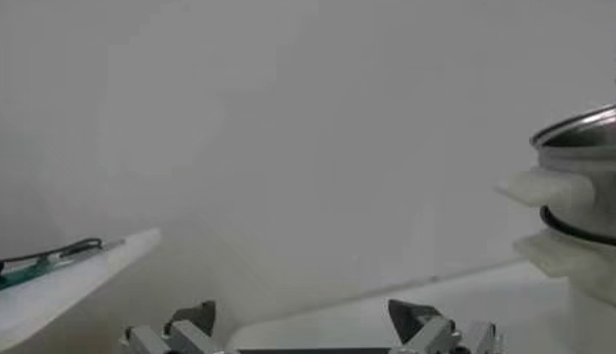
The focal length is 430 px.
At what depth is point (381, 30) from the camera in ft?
2.129

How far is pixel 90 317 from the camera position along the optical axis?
2.423ft

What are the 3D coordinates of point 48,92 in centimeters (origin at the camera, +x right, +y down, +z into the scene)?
(-42.6, -13.8, 68.9)

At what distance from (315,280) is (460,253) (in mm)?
234

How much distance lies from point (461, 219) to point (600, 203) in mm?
362

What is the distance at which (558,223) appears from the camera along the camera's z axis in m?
0.382

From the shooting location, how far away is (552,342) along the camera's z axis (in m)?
0.461

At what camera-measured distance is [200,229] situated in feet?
2.311

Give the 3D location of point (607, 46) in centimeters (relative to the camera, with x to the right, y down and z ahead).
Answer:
(41.4, -17.9, 63.6)

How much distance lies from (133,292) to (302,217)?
0.328 metres

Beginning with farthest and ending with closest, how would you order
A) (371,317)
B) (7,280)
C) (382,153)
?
1. (382,153)
2. (371,317)
3. (7,280)

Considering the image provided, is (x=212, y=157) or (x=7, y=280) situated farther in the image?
(x=212, y=157)

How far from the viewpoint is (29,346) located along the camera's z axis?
755 mm

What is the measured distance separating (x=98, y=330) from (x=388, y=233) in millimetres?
544

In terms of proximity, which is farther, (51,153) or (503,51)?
(51,153)

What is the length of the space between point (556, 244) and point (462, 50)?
0.362 meters

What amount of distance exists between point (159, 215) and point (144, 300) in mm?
160

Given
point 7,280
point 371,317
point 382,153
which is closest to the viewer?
point 7,280

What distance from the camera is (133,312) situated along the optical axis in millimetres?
732

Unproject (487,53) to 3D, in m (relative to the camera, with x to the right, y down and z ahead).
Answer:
(0.255, -0.175, 0.646)

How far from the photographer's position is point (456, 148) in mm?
666

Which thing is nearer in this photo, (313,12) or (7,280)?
(7,280)

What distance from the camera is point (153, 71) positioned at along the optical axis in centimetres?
67.4
